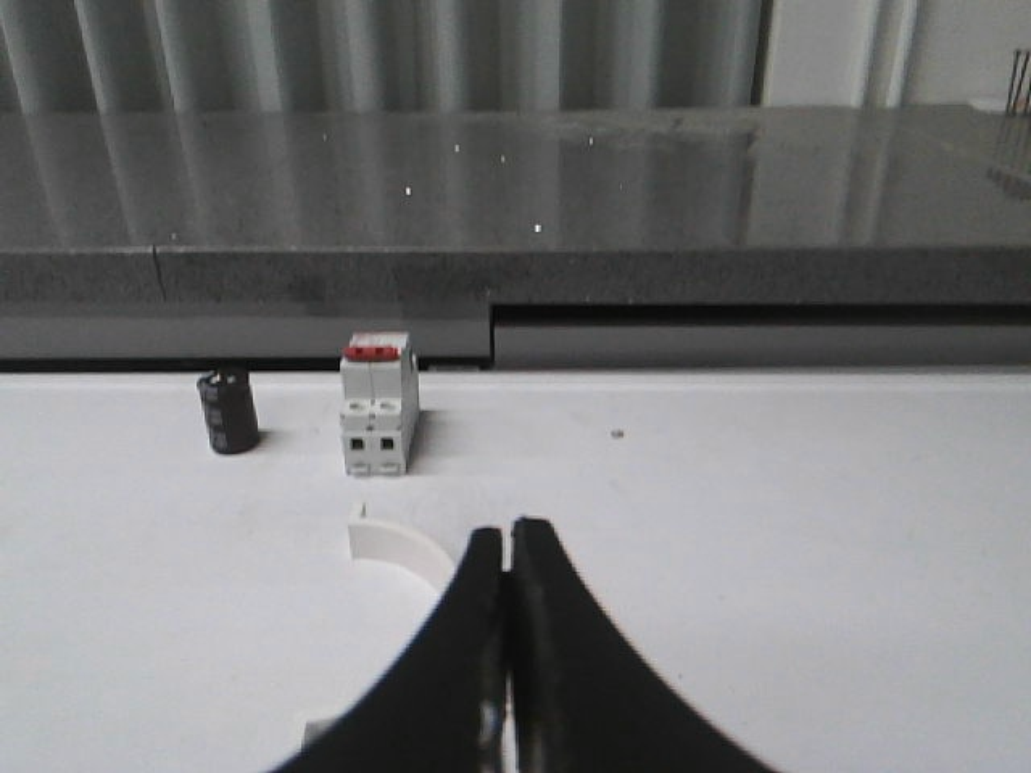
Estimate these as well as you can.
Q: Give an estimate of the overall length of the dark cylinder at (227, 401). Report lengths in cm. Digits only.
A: 5.2
